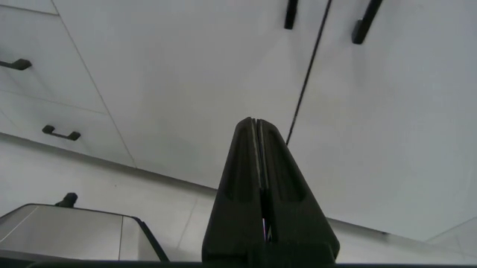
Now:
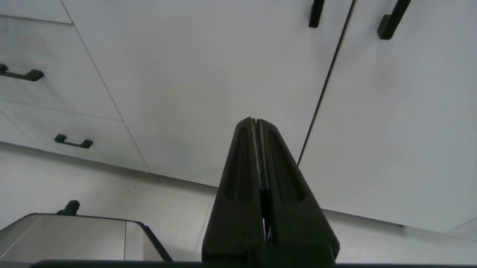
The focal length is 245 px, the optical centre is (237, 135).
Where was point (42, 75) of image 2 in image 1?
[29, 65]
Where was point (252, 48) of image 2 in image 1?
[232, 47]
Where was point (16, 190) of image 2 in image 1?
[1, 180]
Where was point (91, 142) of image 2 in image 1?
[78, 134]
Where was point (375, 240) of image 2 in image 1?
[357, 245]
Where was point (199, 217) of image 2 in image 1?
[183, 215]
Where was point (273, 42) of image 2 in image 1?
[252, 41]
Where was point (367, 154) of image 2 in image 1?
[346, 158]
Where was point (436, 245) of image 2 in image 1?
[417, 253]
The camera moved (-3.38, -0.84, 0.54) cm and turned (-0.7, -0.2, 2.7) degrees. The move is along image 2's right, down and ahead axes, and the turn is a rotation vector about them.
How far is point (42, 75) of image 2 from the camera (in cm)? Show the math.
In image 1: (29, 65)
Lens distortion: small
Without the rotation = (29, 65) rotated by (0.7, 0.2, -2.7) degrees = (27, 72)
Disparity in x = 27 − 42 = -15 px
Pixels from centre = 27 − 237 = -210 px
Depth = (focal length × move right − pixels from centre × move ahead) / disparity = (245 × (-3.38) − (-210) × 0.54) / (-15) = (-828.1 − (-113.4)) / (-15) = -714.7 / (-15) = 47.6 cm
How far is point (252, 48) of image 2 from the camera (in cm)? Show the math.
In image 1: (232, 47)
Lens distortion: small
Without the rotation = (232, 47) rotated by (0.7, 0.2, -2.7) degrees = (229, 44)
Disparity in x = 229 − 252 = -23 px
Pixels from centre = 229 − 237 = -8 px
Depth = (focal length × move right − pixels from centre × move ahead) / disparity = (245 × (-3.38) − (-8) × 0.54) / (-23) = (-828.1 − (-4.32)) / (-23) = -823.78 / (-23) = 35.8 cm
